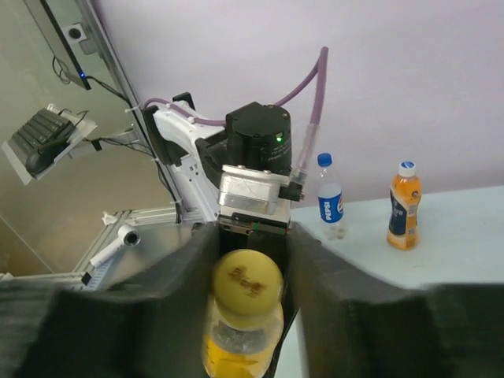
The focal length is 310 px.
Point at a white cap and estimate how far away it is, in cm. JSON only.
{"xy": [406, 167], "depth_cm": 60.0}
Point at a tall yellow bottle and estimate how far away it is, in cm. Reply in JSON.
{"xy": [406, 185], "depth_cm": 61.2}
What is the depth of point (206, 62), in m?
0.758
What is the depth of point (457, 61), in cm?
69.5
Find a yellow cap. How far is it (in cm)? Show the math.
Position in the image: (247, 277)
Endpoints: (248, 249), (248, 326)
Apparent size = 326 - 249 = 77 px
Physical size ≈ 3.2 cm
Depth = focal length × physical size / apparent size = 310 × 3.2 / 77 = 12.9 cm
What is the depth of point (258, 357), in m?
0.161
